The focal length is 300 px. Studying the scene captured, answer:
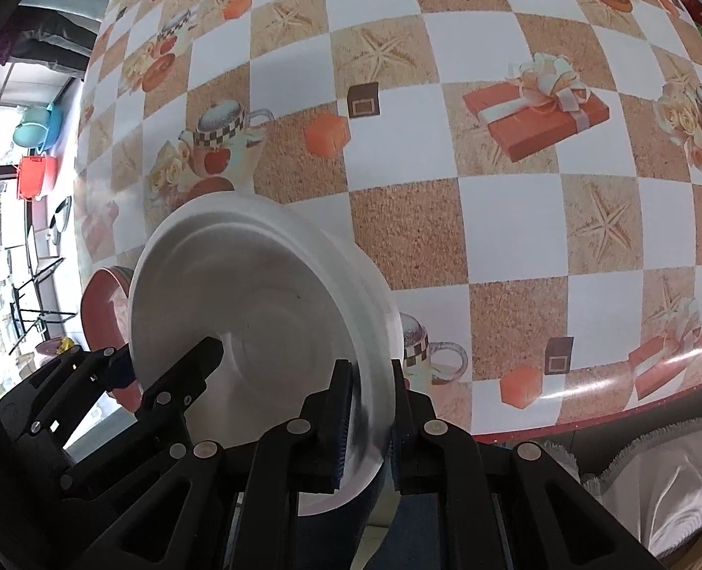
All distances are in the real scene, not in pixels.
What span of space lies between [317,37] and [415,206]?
14.3 cm

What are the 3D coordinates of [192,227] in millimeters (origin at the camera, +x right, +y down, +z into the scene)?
(-61, -22, 106)

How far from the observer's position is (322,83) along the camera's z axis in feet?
0.55

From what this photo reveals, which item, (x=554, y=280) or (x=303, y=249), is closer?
(x=303, y=249)

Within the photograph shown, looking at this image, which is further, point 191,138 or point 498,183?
point 191,138

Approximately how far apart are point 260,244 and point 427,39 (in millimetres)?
166

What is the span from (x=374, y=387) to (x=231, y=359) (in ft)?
0.31

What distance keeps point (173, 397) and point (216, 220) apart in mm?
76

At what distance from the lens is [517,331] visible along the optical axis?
0.539 feet

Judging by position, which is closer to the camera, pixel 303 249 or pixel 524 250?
pixel 303 249

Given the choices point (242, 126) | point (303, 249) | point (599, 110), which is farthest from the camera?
point (242, 126)

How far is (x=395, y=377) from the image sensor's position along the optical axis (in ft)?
0.31

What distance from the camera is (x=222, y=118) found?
191 millimetres

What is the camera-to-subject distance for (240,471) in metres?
0.06

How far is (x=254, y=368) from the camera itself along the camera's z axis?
0.483ft

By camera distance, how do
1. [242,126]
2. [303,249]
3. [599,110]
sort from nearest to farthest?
[303,249] → [599,110] → [242,126]

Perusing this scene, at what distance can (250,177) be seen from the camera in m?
0.19

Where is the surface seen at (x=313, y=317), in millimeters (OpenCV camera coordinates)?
(-16, 14, 131)

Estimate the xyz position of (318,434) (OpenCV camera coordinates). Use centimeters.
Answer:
(-0.9, 3.9, 7.3)

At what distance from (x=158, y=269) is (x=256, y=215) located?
64mm

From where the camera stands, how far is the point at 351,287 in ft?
0.28

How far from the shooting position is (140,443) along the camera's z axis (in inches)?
3.26

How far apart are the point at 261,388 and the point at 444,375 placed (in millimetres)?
111
